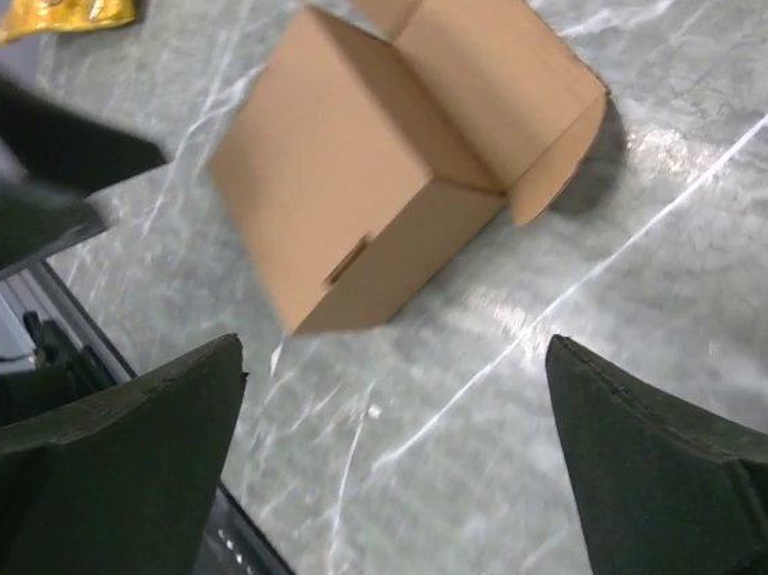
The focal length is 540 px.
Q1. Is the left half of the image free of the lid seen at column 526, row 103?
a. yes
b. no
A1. a. yes

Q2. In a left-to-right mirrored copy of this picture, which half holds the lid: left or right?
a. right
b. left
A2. b. left

